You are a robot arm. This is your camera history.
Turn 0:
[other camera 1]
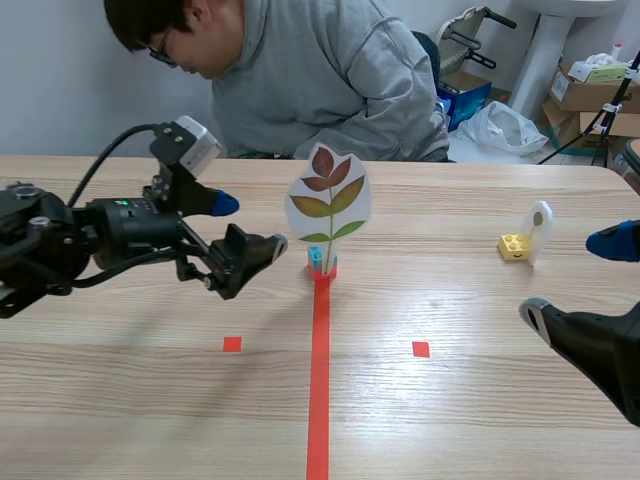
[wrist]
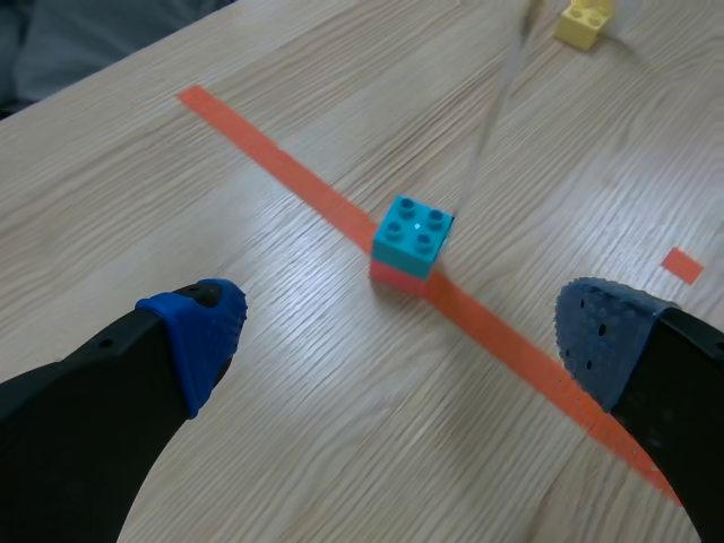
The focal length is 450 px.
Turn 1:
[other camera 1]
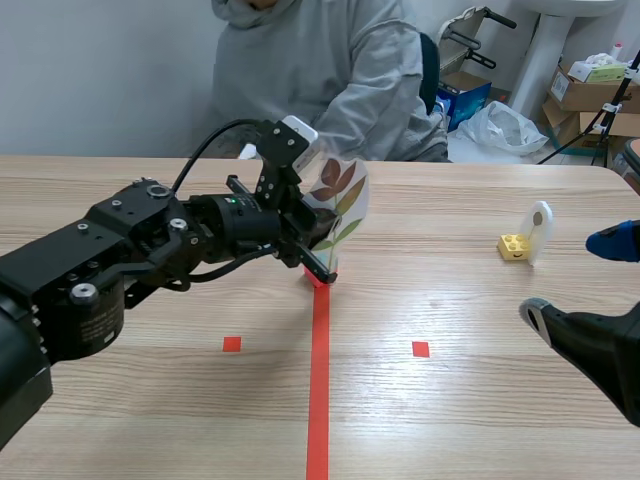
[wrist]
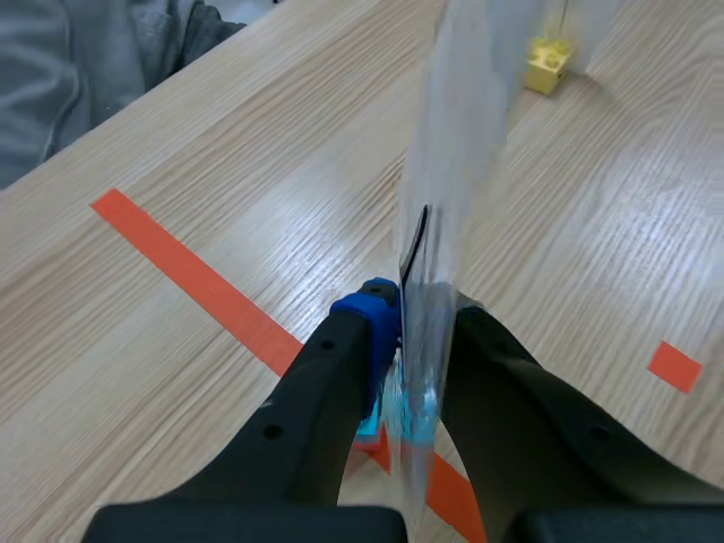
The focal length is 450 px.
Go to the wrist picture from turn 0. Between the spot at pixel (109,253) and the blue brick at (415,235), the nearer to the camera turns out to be the blue brick at (415,235).
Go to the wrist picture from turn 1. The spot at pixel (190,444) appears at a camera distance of 8.6 inches.
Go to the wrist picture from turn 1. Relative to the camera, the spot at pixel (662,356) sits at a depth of 8.8 inches.
